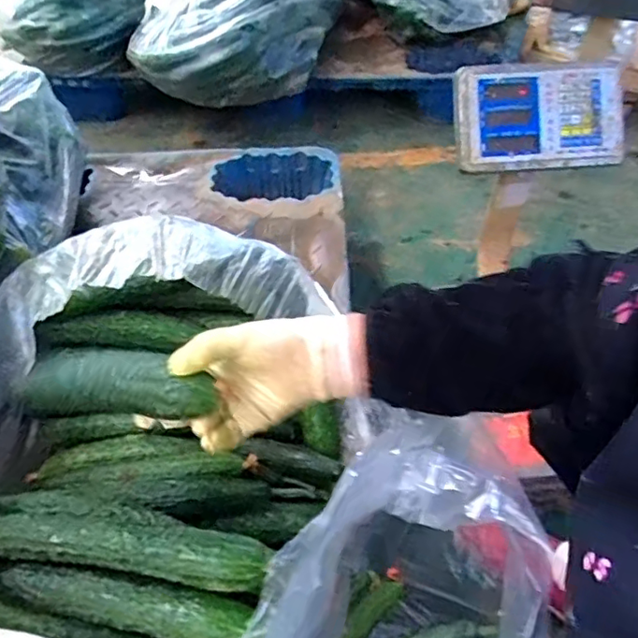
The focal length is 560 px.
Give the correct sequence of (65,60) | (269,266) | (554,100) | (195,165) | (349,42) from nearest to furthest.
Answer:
(269,266) < (554,100) < (195,165) < (65,60) < (349,42)

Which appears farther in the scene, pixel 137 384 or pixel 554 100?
pixel 554 100

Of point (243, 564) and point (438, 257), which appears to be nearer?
point (243, 564)

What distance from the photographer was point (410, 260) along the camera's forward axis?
1150 millimetres

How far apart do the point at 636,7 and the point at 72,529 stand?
1495 millimetres

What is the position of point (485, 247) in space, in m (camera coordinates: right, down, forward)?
(0.305, -0.132, 1.028)

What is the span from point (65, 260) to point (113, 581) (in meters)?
0.331

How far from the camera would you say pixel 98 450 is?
2.043 feet

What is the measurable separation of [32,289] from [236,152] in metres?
0.617

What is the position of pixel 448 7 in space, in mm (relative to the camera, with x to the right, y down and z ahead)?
(302, -725, 1274)

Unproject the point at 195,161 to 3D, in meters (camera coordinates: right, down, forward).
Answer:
(-0.249, -0.317, 1.111)

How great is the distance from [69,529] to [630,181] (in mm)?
1351

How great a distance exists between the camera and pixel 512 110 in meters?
0.806

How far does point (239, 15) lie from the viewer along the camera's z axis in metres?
1.143

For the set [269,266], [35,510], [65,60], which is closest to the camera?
[35,510]

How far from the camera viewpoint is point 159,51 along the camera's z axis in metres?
1.165

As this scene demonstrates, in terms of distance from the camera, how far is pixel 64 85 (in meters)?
1.342

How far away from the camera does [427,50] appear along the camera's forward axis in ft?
4.769

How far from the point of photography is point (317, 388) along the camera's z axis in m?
0.439

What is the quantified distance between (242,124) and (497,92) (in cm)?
82.5

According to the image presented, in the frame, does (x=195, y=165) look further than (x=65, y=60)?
No

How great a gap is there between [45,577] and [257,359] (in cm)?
25.3

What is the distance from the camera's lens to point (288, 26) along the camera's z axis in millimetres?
1223
